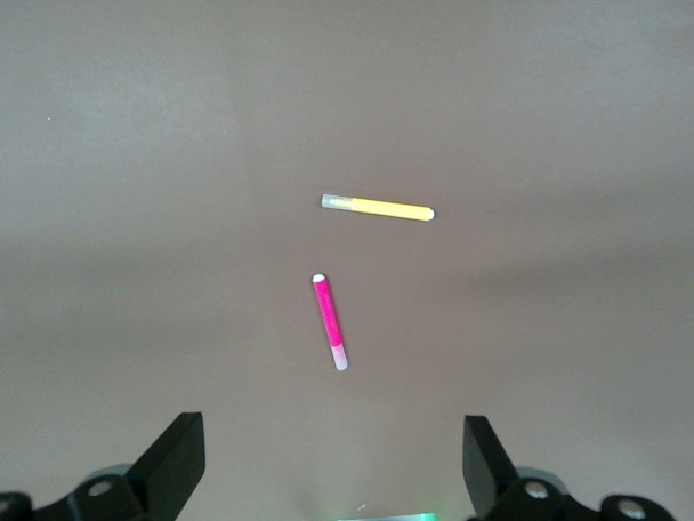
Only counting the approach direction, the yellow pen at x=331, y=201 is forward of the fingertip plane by 37.5 cm.
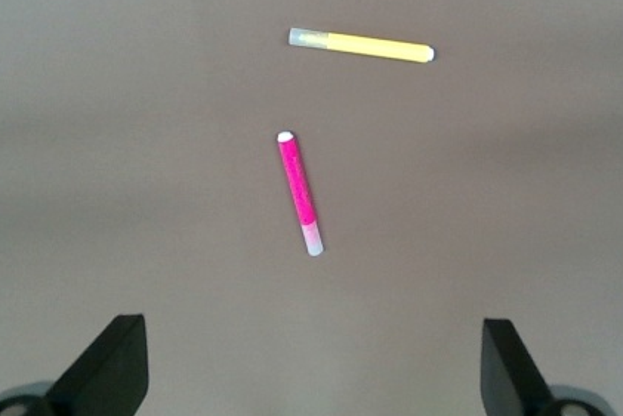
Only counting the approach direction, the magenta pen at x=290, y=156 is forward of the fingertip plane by 40.0 cm.
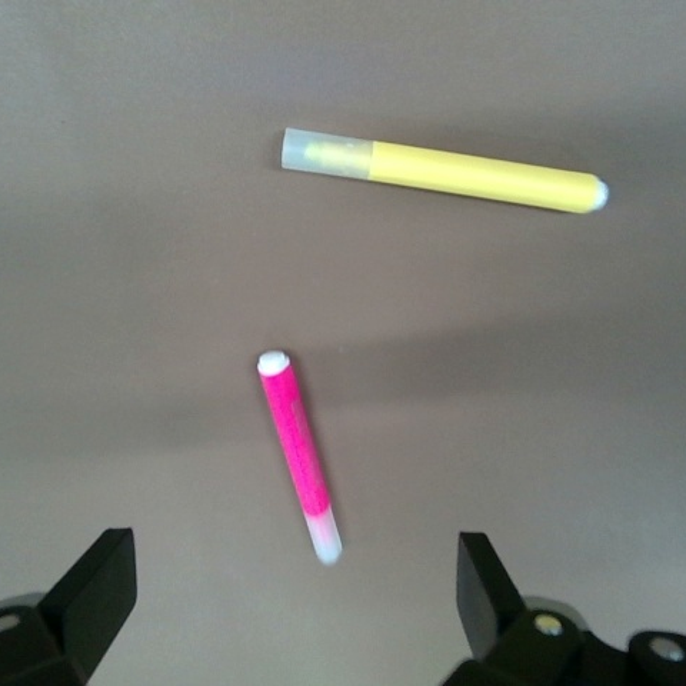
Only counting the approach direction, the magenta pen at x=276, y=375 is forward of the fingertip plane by 9.8 cm.
